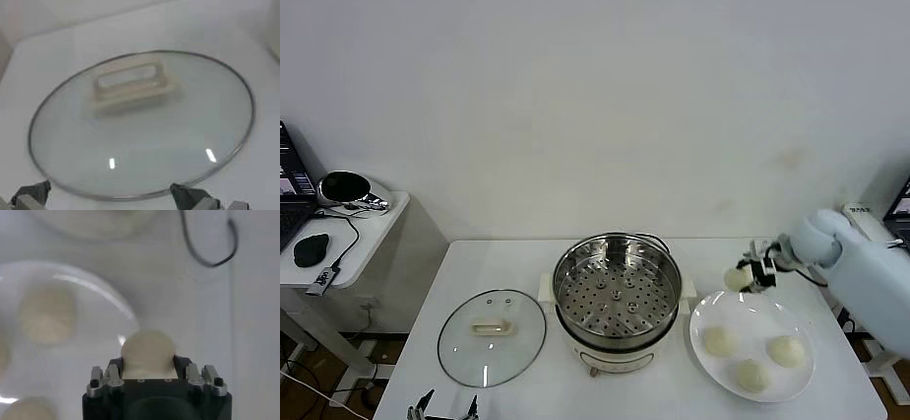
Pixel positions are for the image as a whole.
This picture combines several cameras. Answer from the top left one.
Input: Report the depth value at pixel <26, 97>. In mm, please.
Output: 476 millimeters, roughly.
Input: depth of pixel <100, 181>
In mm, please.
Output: Its depth is about 318 millimeters.
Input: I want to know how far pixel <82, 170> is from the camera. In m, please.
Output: 0.332 meters from the camera.
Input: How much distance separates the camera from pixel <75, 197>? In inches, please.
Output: 12.1 inches or so.
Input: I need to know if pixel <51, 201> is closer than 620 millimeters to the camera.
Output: yes
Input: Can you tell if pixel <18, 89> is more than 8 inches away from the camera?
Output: yes
